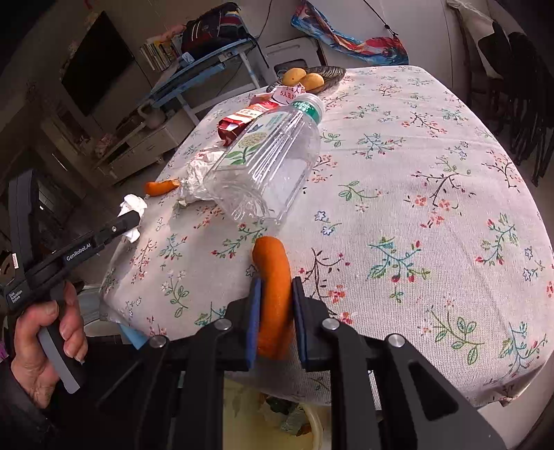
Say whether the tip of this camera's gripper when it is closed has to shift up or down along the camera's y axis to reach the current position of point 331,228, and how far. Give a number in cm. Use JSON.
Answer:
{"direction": "up", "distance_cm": 3.9}

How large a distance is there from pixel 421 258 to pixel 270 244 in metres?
0.096

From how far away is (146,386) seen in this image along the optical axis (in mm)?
41

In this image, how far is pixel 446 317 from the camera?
3.16 inches

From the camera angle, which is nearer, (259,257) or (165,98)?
(259,257)

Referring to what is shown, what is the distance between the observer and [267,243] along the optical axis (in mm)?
134

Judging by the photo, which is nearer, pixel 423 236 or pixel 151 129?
pixel 423 236

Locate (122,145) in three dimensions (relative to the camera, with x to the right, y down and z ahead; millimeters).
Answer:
(-1502, -840, 1543)

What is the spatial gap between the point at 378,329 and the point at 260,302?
65mm

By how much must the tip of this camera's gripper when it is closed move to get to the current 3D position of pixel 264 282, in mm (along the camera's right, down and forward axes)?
(-8, -9, -16)

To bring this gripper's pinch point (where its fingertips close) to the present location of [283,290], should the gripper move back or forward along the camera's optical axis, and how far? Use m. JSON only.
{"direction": "back", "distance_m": 0.022}

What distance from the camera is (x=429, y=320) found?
3.34 inches

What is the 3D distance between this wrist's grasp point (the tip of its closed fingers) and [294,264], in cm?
2.1

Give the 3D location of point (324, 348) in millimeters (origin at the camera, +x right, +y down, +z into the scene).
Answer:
(17, 42, 68)

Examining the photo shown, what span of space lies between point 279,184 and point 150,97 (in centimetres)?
140.8

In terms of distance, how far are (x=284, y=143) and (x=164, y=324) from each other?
17.0 cm

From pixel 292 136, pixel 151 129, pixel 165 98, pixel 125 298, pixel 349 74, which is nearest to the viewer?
pixel 292 136

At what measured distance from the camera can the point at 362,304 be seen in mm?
107

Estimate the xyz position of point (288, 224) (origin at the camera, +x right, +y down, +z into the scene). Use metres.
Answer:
(0.009, -0.006, 0.163)

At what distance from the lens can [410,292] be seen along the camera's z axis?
0.099 meters

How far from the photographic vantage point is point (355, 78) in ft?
0.952

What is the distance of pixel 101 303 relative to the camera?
0.706 ft

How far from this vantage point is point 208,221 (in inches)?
7.96

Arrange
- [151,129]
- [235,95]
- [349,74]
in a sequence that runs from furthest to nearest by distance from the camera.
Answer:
[151,129] > [235,95] > [349,74]

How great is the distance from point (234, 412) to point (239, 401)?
0.100 ft

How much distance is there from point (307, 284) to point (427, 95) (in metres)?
0.306

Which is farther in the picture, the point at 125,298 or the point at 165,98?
the point at 165,98
